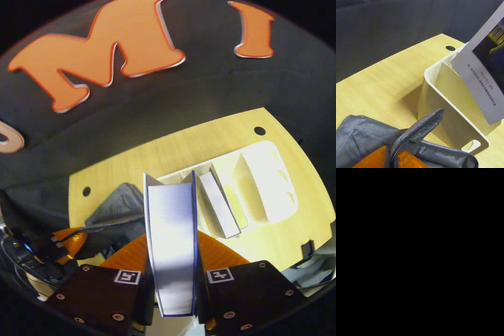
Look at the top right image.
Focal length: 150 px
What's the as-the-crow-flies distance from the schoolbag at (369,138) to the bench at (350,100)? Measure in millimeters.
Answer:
Approximately 193mm
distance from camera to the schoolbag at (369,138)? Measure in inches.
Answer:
Approximately 14.2in
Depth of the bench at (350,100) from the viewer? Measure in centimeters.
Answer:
Approximately 48.1cm
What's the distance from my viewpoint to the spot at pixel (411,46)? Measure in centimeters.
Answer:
Approximately 75.8cm
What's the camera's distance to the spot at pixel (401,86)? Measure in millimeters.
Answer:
Approximately 566mm
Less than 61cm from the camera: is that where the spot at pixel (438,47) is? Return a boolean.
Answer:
False
